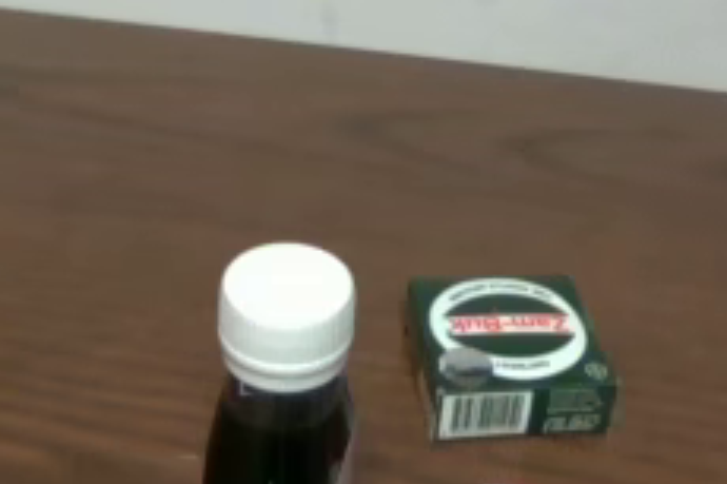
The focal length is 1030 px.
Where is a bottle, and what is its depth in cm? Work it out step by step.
Position in the image: (279, 447)
Endpoints: (208, 452), (350, 464)
Size in the image = √((350 - 208)² + (464 - 452)²) = 143 px
True size ≈ 3.3 cm
Distance = focal length · true size / size in the image = 1030 · 3.3 / 143 = 23.8 cm
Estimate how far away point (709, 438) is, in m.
0.36
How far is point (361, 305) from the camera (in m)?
0.41
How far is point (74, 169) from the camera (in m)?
0.47
